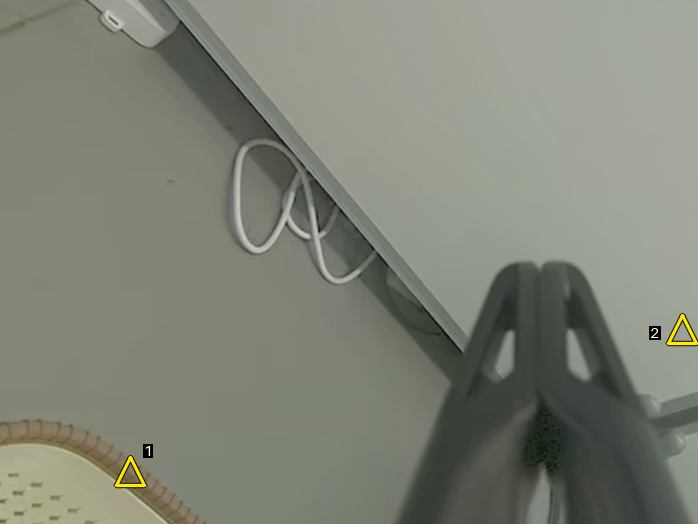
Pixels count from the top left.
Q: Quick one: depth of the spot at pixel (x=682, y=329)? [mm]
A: 787 mm.
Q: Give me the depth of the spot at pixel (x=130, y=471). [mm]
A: 440 mm.
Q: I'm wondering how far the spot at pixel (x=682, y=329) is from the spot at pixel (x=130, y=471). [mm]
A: 603 mm.
